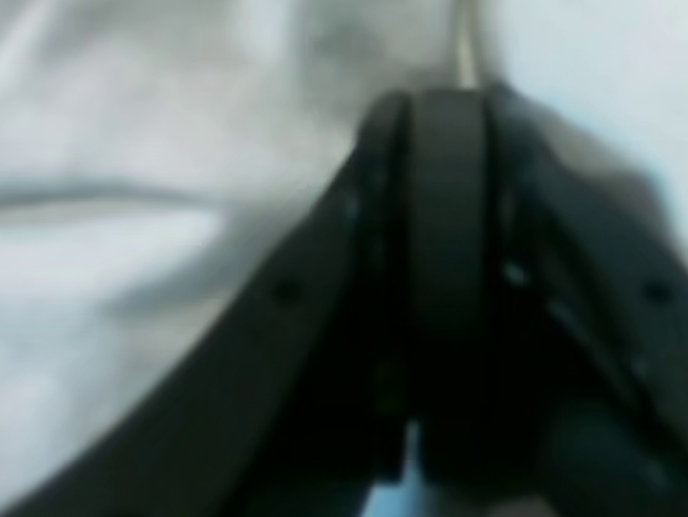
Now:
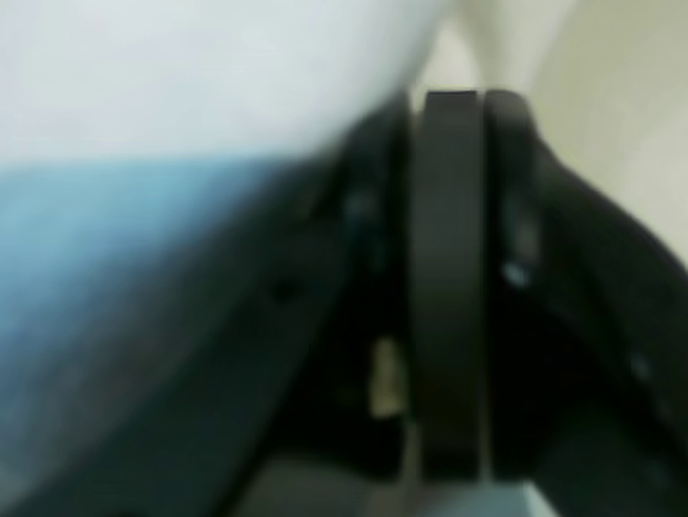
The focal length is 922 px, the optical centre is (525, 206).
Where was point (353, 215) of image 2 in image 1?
on the gripper
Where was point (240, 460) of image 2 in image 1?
on the gripper
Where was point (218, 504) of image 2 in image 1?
on the gripper
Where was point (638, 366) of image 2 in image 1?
on the gripper
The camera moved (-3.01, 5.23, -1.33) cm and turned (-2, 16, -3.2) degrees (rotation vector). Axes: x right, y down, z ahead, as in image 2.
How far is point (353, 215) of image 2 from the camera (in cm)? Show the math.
In image 1: it moves with the camera, so can't triangulate
Depth ≈ 9.3 cm
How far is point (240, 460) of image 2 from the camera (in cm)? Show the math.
In image 1: it moves with the camera, so can't triangulate
Depth ≈ 6.4 cm
